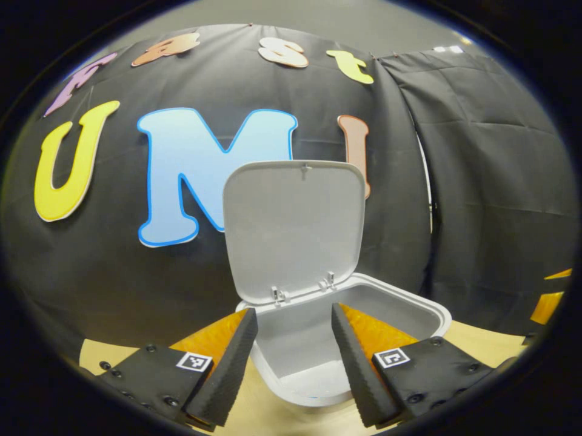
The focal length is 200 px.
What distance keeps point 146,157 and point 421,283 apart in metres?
1.203

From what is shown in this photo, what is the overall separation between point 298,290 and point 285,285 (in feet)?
0.090

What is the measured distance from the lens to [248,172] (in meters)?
0.212

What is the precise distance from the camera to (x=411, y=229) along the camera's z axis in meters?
0.739

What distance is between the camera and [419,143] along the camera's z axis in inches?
28.89

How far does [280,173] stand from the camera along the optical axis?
0.746 ft

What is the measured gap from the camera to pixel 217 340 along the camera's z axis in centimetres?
8.7

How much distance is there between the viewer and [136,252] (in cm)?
31.2

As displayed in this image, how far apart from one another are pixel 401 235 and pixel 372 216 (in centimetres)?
20.9

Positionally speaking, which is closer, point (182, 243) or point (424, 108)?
point (182, 243)

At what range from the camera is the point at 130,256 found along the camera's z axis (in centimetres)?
30.5

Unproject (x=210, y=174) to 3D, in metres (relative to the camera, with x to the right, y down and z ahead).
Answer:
(-0.168, -0.104, 0.372)

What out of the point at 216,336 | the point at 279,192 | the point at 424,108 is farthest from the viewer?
the point at 424,108

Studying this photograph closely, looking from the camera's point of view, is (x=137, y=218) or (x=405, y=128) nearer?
(x=137, y=218)

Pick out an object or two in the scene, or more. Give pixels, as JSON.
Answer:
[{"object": "open garbage bin", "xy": [307, 343]}, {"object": "lid", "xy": [294, 227]}]

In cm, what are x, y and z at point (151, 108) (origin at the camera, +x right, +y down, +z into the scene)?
(-34.2, -31.0, 30.6)

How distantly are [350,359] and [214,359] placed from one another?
71 millimetres

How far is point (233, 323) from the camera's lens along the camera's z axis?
0.366ft
